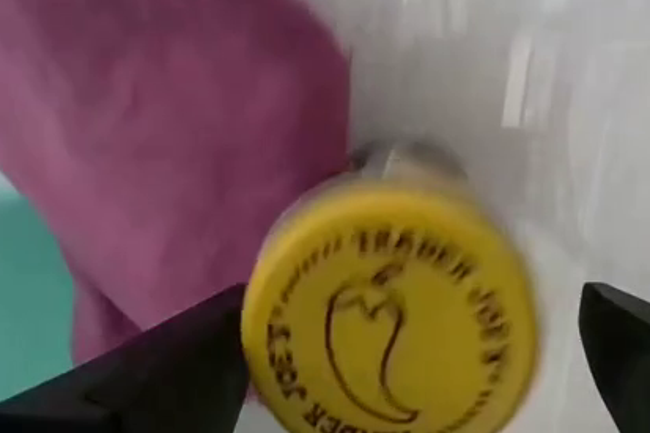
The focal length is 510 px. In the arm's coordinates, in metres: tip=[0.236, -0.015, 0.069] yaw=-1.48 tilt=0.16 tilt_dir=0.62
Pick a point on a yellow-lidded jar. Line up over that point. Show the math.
Yellow-lidded jar: pixel (391, 331)
Where the gripper would land: (425, 309)
Offset right in the picture ≈ -0.006 m
Offset up in the picture ≈ 0.010 m (as if seen from straight overhead; perspective puts the point's pixel below the landing spot)
Picture right, in the arm's axes = (cos(yaw), sin(yaw)) = (cos(-1.48), sin(-1.48)) = (0.091, -0.996)
Picture up, in the arm's axes = (-sin(yaw), cos(yaw)) = (0.996, 0.091)
Move = offset right × picture right + offset up × picture up = -0.006 × (0.091, -0.996) + 0.010 × (0.996, 0.091) = (0.009, 0.007) m
Target = tip + move = (0.236, -0.015) + (0.009, 0.007) = (0.245, -0.008) m
Length of the move = √(0.009² + 0.007²) = 0.011 m
Lined up before moving (within 0.02 m)? 0.011 < 0.02, so yes
